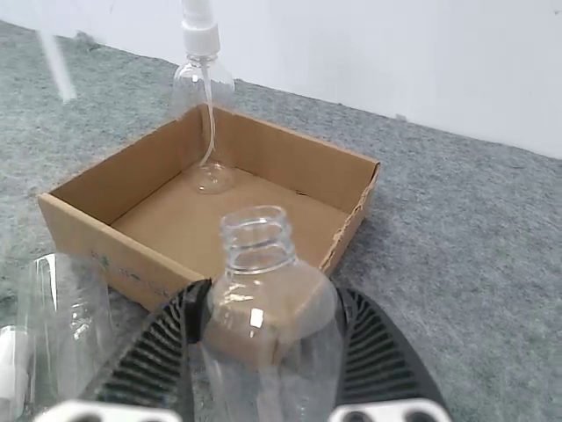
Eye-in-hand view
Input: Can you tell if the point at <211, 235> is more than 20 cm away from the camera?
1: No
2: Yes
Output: 2
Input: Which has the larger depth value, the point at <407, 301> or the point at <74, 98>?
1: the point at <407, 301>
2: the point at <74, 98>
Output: 2
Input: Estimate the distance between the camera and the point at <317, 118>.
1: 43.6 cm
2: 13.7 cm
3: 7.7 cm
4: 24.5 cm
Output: 1
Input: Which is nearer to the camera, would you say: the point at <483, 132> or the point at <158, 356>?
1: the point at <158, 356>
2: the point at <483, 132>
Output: 1
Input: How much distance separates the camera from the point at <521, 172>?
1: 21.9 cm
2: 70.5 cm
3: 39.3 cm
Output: 3
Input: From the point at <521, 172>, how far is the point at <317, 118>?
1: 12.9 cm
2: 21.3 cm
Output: 2
